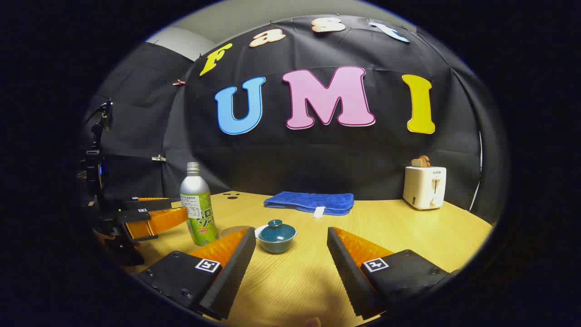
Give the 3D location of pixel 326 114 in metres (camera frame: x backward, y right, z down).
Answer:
(-0.527, 0.135, -0.237)

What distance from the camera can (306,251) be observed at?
0.25m

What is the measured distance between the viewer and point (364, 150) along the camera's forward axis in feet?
1.70

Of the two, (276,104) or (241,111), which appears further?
(241,111)

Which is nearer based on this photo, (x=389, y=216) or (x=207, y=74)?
(x=389, y=216)

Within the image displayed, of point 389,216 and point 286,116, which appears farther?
point 286,116

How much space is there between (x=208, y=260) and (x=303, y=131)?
1.896 ft

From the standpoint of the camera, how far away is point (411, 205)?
40.3 cm

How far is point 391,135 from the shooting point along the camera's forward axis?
18.13 inches

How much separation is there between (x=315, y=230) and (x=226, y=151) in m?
0.65

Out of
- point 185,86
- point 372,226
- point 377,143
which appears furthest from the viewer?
point 185,86

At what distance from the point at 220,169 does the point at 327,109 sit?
0.69 m

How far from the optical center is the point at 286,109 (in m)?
0.58

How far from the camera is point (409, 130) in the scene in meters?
0.42

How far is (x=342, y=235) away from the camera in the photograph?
0.12 meters

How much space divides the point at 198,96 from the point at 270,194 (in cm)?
88.1

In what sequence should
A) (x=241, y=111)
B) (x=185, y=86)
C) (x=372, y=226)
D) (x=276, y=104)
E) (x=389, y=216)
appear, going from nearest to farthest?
(x=372, y=226), (x=389, y=216), (x=276, y=104), (x=241, y=111), (x=185, y=86)

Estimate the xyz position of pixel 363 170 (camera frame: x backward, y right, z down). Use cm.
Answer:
(-54.3, 28.9, 1.3)

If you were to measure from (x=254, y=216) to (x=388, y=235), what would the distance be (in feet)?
1.35

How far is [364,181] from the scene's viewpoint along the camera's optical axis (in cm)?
55.4

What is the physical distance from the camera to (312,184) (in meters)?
0.64

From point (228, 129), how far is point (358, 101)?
64.2 cm

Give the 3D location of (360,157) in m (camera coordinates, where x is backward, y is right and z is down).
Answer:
(-0.533, 0.270, -0.047)
